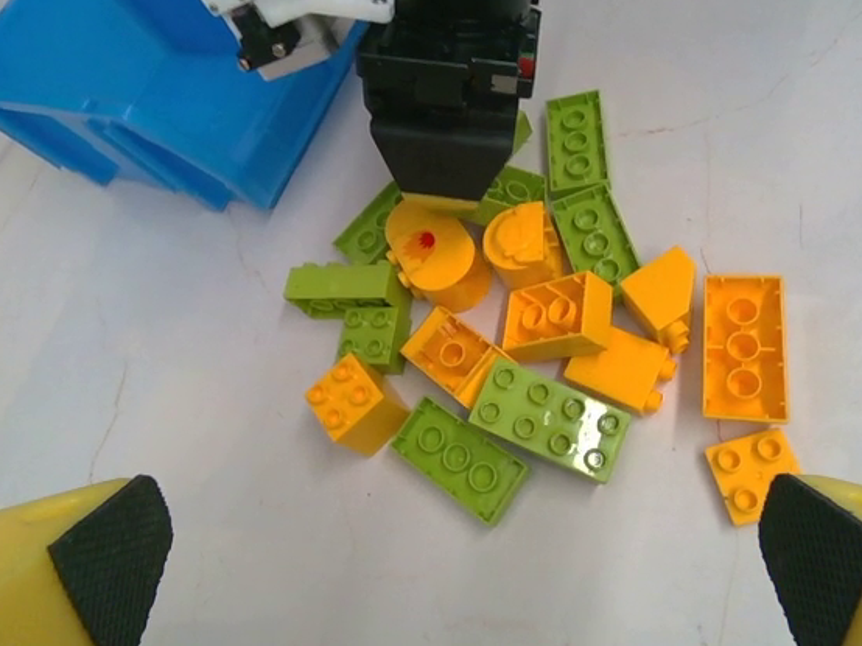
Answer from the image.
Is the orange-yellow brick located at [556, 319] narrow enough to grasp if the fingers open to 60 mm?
yes
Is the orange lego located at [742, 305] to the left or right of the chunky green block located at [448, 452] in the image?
right
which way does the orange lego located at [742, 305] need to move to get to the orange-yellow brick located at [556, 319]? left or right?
left
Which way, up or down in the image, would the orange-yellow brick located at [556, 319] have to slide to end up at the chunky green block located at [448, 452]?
down
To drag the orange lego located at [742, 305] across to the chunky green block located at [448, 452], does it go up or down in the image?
down
